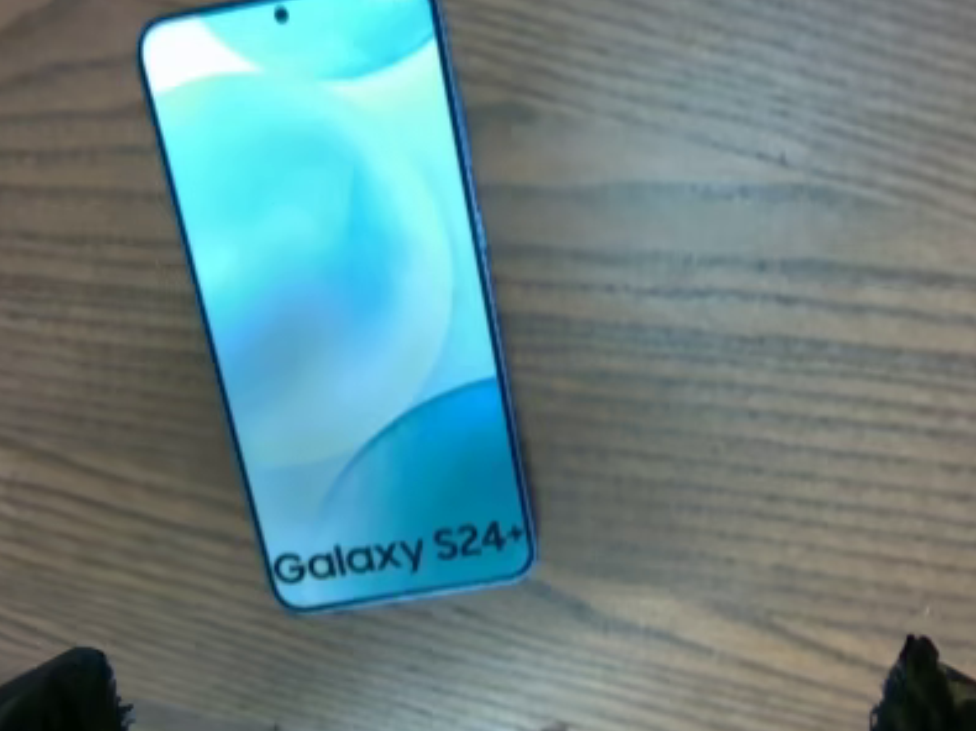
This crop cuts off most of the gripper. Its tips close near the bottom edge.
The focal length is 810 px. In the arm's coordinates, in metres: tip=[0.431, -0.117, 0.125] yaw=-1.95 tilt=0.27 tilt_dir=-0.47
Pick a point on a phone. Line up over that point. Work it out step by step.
Phone: pixel (300, 87)
Spot straight below the gripper: (499, 458)
Offset right in the picture ≈ -0.049 m
Offset up in the picture ≈ 0.093 m
Picture right, in the arm's axes = (cos(yaw), sin(yaw)) = (cos(-1.95), sin(-1.95)) = (-0.370, -0.929)
Picture up, in the arm's axes = (-sin(yaw), cos(yaw)) = (0.929, -0.370)
Move = offset right · picture right + offset up · picture up = -0.049 · (-0.370, -0.929) + 0.093 · (0.929, -0.370) = (0.105, 0.011) m
Target = tip + move = (0.431, -0.117) + (0.105, 0.011) = (0.536, -0.106) m
Length of the move = √(0.105² + 0.011²) = 0.106 m
Already lined up (within 0.02 m)? 0.106 ≥ 0.02, so no
